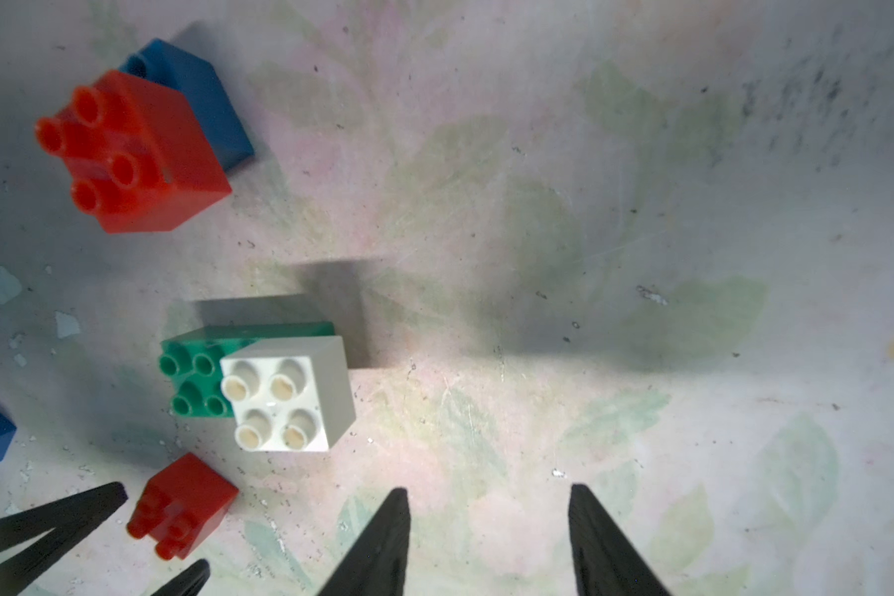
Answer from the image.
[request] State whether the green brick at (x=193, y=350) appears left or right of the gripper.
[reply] Left.
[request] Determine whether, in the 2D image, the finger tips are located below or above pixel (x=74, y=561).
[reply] Above.
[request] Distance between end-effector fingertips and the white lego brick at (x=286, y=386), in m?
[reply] 0.068 m.
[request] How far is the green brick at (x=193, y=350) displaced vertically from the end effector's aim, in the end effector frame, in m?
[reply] Up by 0.015 m.
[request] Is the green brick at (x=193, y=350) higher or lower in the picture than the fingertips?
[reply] Higher.
